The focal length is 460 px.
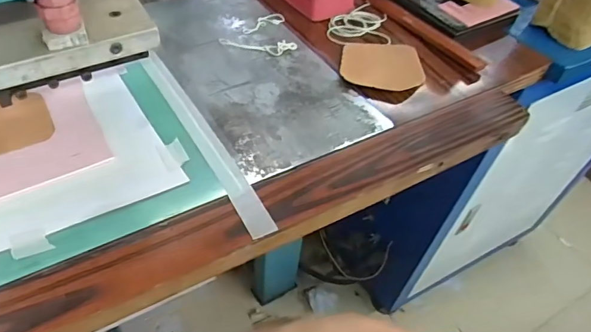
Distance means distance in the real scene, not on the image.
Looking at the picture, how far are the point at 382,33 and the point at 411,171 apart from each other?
0.749 ft

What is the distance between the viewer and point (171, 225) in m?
0.377

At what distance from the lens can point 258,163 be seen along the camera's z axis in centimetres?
44.0

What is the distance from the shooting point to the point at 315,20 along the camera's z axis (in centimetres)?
61.8

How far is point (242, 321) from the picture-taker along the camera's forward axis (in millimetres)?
1109

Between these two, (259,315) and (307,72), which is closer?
(307,72)

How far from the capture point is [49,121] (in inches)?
17.58

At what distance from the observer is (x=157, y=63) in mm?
526

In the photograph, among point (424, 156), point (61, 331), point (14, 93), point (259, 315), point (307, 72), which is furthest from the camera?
point (259, 315)

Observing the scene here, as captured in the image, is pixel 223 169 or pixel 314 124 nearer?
pixel 223 169

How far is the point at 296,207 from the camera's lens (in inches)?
16.23

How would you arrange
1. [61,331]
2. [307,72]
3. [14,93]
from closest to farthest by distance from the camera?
[61,331] < [14,93] < [307,72]

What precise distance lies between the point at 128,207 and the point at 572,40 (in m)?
0.569

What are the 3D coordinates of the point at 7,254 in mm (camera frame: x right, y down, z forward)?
(-232, 71, 343)

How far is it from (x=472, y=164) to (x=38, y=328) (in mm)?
647

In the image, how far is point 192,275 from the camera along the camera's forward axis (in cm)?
36.3

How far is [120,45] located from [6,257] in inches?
7.82

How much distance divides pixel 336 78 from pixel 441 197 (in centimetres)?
40.2

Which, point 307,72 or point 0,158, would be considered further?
point 307,72

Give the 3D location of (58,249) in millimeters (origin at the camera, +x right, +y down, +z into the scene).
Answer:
(-194, 68, 353)

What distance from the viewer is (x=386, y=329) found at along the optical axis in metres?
0.403

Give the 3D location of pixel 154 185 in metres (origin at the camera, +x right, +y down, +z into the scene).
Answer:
(-0.130, 0.018, 0.408)

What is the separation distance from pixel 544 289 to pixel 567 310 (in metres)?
0.079
